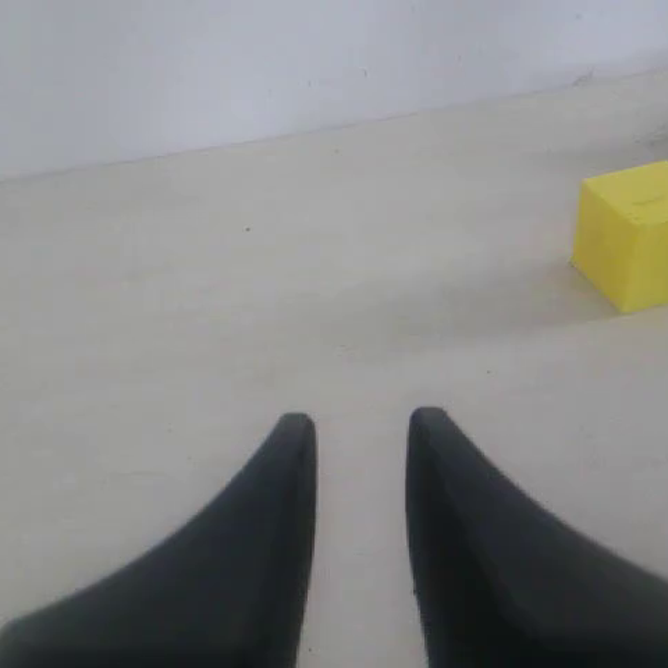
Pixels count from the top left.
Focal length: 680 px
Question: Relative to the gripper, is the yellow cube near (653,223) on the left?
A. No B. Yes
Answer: A

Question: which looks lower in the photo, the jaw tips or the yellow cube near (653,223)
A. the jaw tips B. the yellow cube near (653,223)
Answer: A

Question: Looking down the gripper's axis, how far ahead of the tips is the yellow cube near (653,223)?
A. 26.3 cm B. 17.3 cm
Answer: A

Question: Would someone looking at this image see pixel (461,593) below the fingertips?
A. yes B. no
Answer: A

